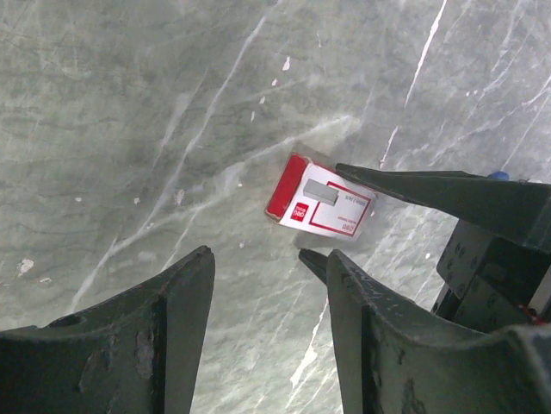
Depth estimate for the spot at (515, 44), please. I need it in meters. It's 0.294 m away.
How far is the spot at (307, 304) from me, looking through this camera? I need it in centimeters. 26.6 cm.
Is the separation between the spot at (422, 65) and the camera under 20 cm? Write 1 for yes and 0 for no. 0
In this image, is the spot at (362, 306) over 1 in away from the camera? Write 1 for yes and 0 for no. 1
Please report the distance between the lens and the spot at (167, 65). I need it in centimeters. Roughly 15.2 cm from the viewpoint.
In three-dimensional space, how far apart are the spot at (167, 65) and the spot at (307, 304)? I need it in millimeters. Around 184 mm.
